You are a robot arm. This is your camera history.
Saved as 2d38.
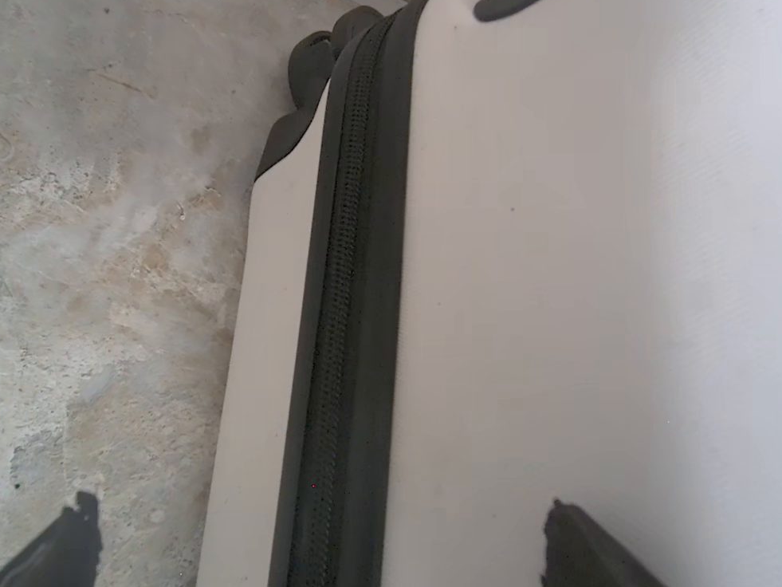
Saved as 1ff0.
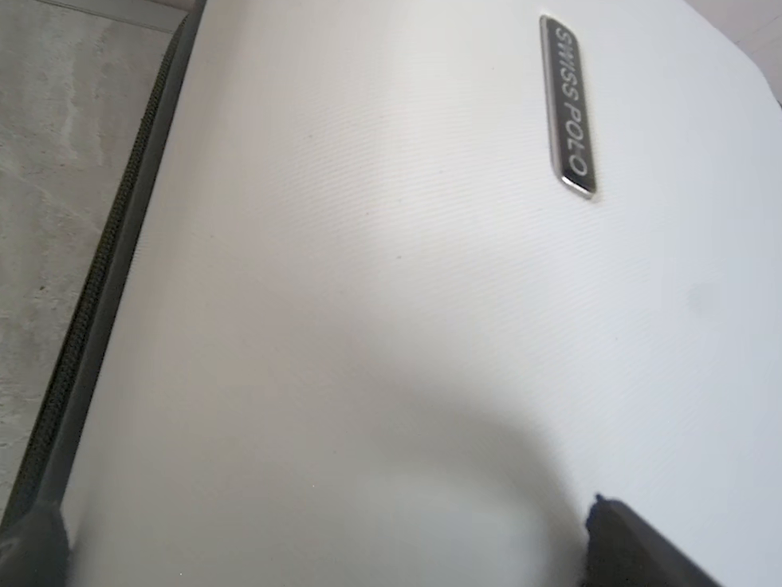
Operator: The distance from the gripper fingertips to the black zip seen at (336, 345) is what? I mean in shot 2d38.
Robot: 0.06 meters
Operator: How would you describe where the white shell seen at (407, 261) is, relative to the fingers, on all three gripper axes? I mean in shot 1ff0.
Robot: 0.02 meters to the right, 0.04 meters up, 0.03 meters forward
